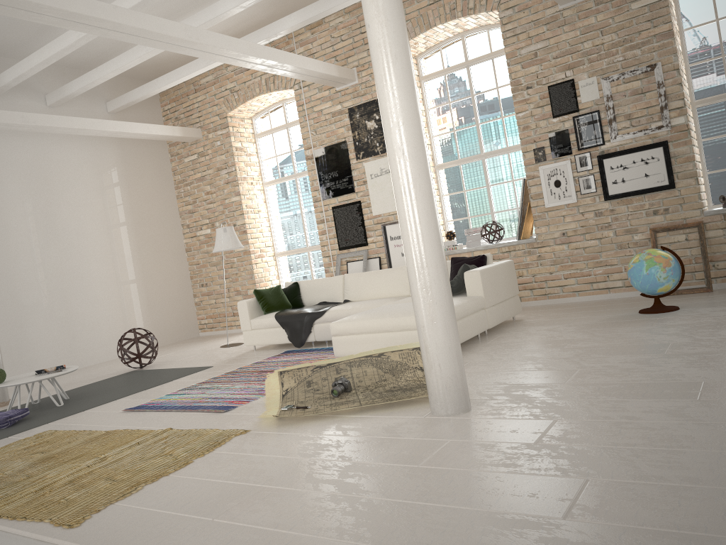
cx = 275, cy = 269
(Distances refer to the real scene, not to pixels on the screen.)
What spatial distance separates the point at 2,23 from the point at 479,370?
24.2ft

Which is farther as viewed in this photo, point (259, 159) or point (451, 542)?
point (259, 159)

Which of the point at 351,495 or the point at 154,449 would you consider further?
the point at 154,449

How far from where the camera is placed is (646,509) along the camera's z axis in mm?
2192

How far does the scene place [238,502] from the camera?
293 cm

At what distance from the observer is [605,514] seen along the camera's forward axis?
2212 mm

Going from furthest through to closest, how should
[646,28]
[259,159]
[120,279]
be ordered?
[259,159]
[120,279]
[646,28]

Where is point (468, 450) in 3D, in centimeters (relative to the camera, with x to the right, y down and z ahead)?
(94, 89, 310)

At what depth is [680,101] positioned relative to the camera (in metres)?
6.83

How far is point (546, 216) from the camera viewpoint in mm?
7799

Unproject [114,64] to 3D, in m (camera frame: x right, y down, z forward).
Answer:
(-2.24, -2.84, 8.77)

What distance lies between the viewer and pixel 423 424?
3.67 meters

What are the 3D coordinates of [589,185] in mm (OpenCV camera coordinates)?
(3700, -986, 7457)

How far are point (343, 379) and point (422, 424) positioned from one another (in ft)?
3.89

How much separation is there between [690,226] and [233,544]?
6606mm

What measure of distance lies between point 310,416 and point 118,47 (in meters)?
7.54

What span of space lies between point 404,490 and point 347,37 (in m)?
7.80

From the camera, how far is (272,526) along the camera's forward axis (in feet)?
8.49

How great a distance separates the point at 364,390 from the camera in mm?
4784

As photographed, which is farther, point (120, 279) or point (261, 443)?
point (120, 279)

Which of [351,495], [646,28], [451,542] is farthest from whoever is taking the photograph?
[646,28]

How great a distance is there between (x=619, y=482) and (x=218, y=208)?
919 cm

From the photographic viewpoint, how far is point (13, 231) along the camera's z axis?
9141mm
